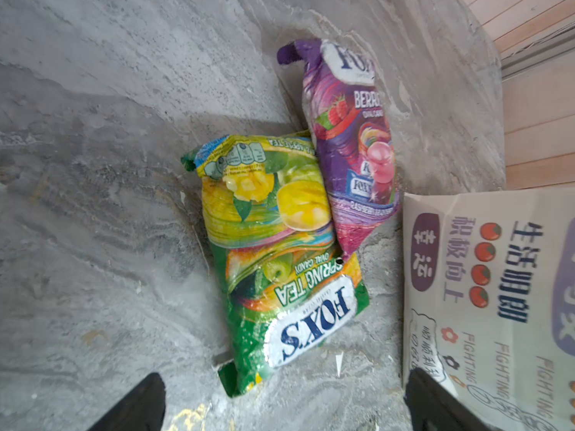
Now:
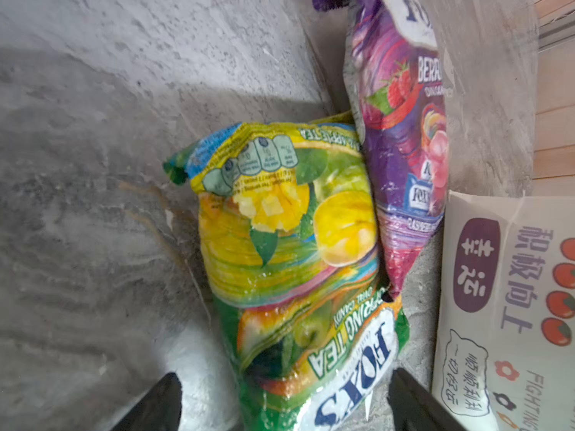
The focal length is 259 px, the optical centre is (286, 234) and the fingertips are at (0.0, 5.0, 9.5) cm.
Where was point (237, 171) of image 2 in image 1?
[225, 163]
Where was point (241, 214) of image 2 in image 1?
[228, 189]
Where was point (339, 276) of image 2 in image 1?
[298, 237]
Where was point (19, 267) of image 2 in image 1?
[95, 218]
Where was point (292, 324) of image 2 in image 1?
[262, 263]
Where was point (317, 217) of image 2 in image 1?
[280, 194]
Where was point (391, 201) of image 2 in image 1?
[336, 188]
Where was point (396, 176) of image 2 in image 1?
[338, 171]
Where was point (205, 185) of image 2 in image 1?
[205, 171]
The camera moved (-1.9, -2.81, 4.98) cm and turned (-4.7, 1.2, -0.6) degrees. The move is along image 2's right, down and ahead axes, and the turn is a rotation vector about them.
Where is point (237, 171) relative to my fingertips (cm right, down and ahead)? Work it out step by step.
Same point in image 1: (225, 163)
Lens distortion: small, but non-square pixels can throw off triangulation
Depth by eye ≈ 8.5 cm
Right of the camera = (x - centre x) · depth / focal length = (237 - 286) · 8.5 / 259 = -1.6 cm
Down from the camera = (y - centre y) · depth / focal length = (171 - 234) · 8.5 / 259 = -2.1 cm
From the fingertips = (right, down, depth) - fingertips = (-1.6, -2.1, 8.5) - (0.0, 5.0, 9.5) = (-1.6, -7.1, -1.0) cm
If I closed now, would that point be between the fingertips? no
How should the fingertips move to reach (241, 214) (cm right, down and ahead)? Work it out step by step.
Same point in image 1: (228, 189)
Lens distortion: small
Without the rotation = (228, 189) rotated by (4.7, -1.2, 0.6) degrees = (222, 166)
Parallax in y = 166 - 214 = -48 px
Pixels from centre = 166 - 234 = -68 px
Depth = (focal length · move down - pixels from centre · move ahead) / parallax = (259 · (-2.81) - (-68) · 4.98) / (-48) = (-727.79 - (-338.64)) / (-48) = -389.15 / (-48) = 8.1 cm
Right of the camera = (x - centre x) · depth / focal length = (241 - 286) · 8.1 / 259 = -1.4 cm
Down from the camera = (y - centre y) · depth / focal length = (214 - 234) · 8.1 / 259 = -0.6 cm
From the fingertips = (right, down, depth) - fingertips = (-1.4, -0.6, 8.1) - (0.0, 5.0, 9.5) = (-1.4, -5.6, -1.4) cm
If I closed now, would that point be between the fingertips? no
